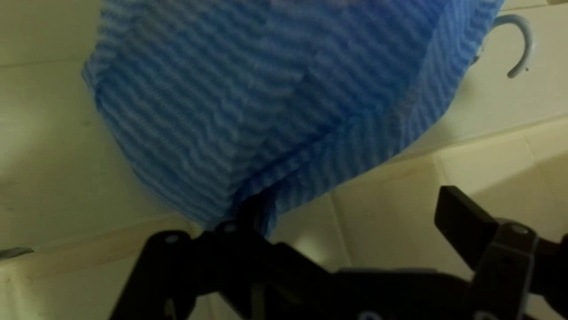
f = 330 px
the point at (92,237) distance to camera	150 millimetres
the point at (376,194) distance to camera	209 millimetres
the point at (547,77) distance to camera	245 millimetres
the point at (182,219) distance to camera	167 millimetres
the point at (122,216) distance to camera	155 millimetres
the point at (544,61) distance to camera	248 millimetres
